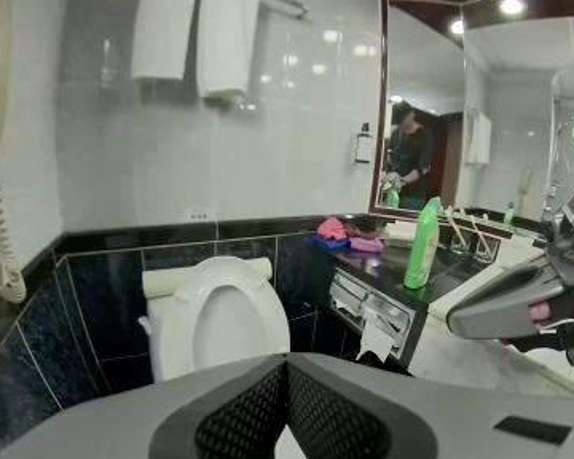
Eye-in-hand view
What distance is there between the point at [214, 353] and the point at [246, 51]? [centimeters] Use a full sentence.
The vector from the point at [214, 353] to the point at [246, 51] has a length of 83.1 cm.
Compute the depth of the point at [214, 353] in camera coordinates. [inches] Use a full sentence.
The point at [214, 353] has a depth from the camera of 23.6 in.
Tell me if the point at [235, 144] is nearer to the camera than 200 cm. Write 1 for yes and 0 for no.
1
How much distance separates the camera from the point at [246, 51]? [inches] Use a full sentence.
The point at [246, 51] is at a depth of 22.5 in.
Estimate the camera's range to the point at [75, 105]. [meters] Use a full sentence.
Measured from the camera, the point at [75, 105] is 0.471 m away.
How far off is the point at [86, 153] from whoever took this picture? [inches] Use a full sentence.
Along the camera's viewing axis, the point at [86, 153] is 20.4 in out.
